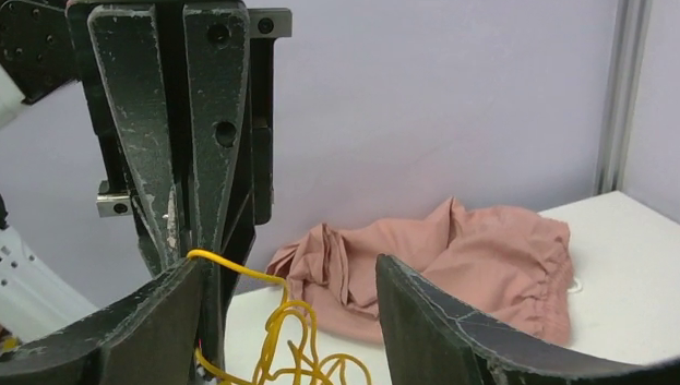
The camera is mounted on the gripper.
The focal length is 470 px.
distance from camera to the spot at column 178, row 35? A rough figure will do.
The depth is 16 cm.
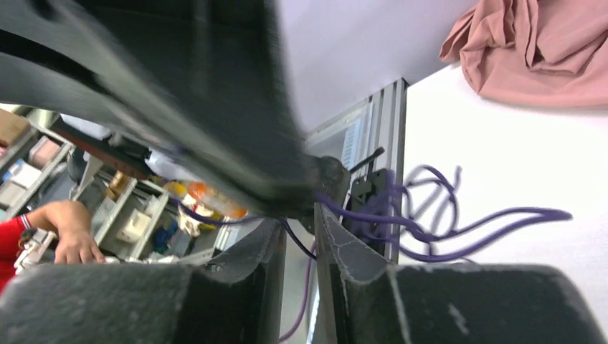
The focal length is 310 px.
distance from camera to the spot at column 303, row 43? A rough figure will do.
The depth is 58 cm.
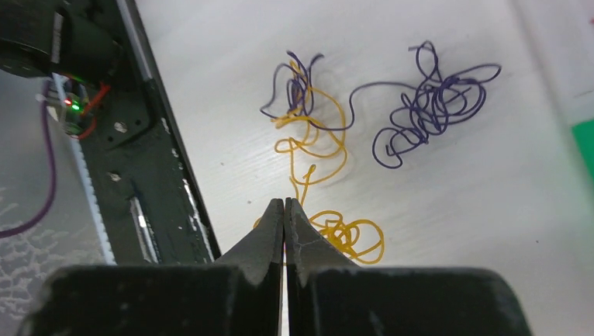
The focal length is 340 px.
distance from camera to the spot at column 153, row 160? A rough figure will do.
The depth is 34 cm.
